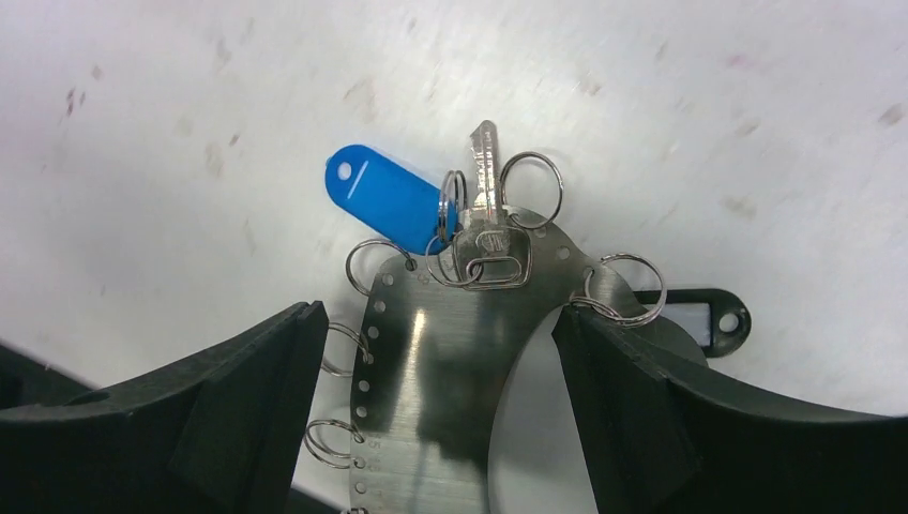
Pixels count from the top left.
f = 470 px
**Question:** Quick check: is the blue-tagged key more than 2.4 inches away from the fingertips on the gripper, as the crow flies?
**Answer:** No.

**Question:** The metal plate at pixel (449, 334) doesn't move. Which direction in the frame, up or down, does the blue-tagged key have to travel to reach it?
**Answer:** Down.

